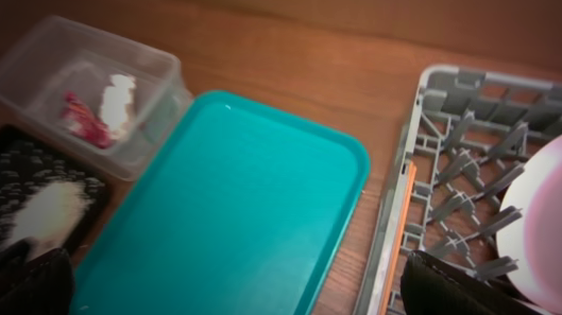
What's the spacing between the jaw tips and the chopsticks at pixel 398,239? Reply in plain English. Straight-line range from the fingertips to the chopsticks at pixel 398,239: 32.1 centimeters.
